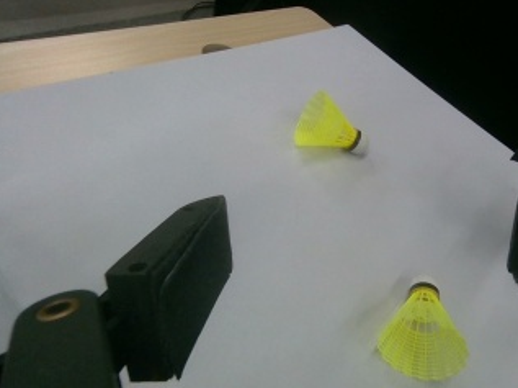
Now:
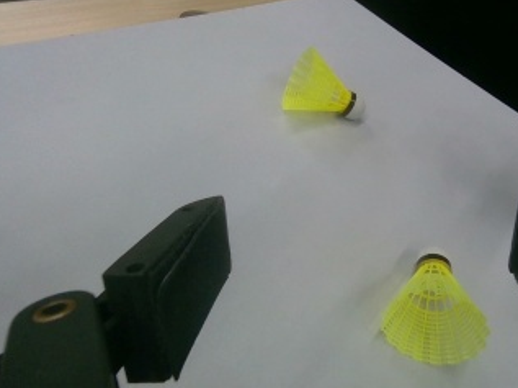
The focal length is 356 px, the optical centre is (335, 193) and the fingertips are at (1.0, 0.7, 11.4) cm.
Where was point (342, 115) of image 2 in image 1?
[348, 150]
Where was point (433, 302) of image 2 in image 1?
[423, 324]
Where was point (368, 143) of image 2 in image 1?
[371, 177]
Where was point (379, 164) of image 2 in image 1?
[380, 197]
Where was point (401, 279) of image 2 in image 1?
[396, 303]
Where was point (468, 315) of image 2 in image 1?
[451, 338]
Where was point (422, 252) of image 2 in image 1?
[415, 280]
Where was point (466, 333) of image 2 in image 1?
[449, 353]
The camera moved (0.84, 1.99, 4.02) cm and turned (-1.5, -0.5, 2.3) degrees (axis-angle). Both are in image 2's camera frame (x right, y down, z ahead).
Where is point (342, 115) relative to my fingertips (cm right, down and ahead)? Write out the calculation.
Match in image 1: (348, 150)
Lens distortion: small
With the camera's turn undone = (348, 150) rotated by (1.5, 0.5, -2.3) degrees = (349, 140)
Parallax in y = 140 - 115 = 25 px
Pixels from centre = 140 - 193 = -53 px
Depth = (focal length * move down - pixels from centre * move ahead) / parallax = (356 * 1.99 - (-53) * 4.02) / 25 = (708.44 - (-213.06)) / 25 = 921.5 / 25 = 36.9 cm
Right of the camera = (x - centre x) * depth / focal length = (342 - 335) * 36.9 / 356 = 0.7 cm
Down from the camera = (y - centre y) * depth / focal length = (115 - 193) * 36.9 / 356 = -8.1 cm
Offset = (right, down, depth) - fingertips = (0.7, -8.1, 36.9) - (1.0, 0.7, 11.4) = (-0.3, -8.8, 25.5) cm
Between the fingers? no
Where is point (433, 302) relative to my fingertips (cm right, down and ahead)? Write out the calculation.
Match in image 1: (423, 324)
Lens distortion: small
With the camera's turn undone = (423, 324) rotated by (1.5, 0.5, -2.3) degrees = (430, 310)
Parallax in y = 310 - 302 = 8 px, too small to triangulate
Depth ~ 26.3 cm
Right of the camera = (x - centre x) * depth / focal length = (433 - 335) * 26.3 / 356 = 7.2 cm
Down from the camera = (y - centre y) * depth / focal length = (302 - 193) * 26.3 / 356 = 8.1 cm
Offset = (right, down, depth) - fingertips = (7.2, 8.1, 26.3) - (1.0, 0.7, 11.4) = (6.2, 7.4, 14.9) cm
Between the fingers? no
